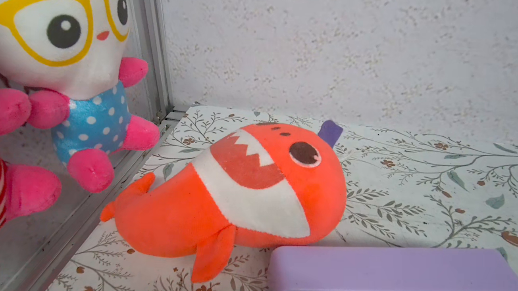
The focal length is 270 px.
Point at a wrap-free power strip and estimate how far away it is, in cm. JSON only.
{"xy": [380, 286], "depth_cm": 16.4}
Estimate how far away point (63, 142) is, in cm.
21.6
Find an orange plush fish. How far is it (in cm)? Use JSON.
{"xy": [259, 193], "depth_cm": 16.9}
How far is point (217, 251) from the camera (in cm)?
17.3
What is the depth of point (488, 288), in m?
0.163
